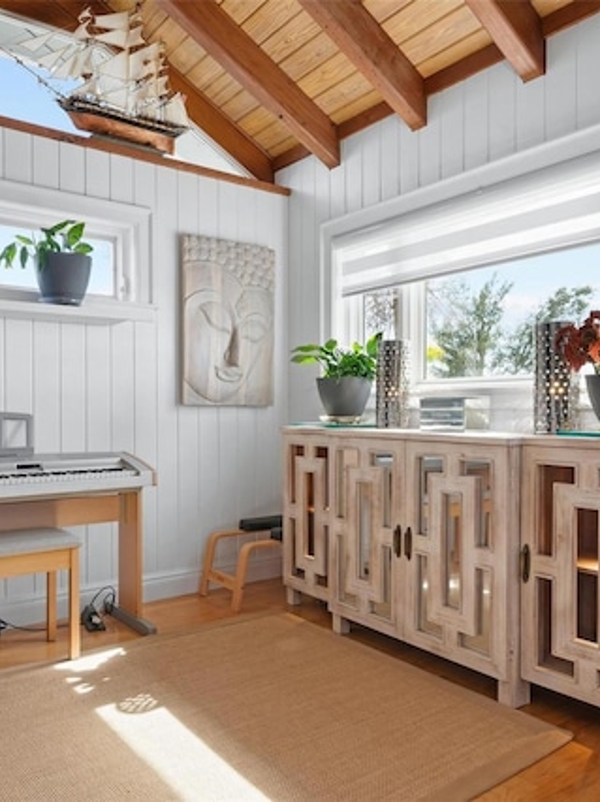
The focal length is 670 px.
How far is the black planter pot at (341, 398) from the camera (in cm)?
335.0
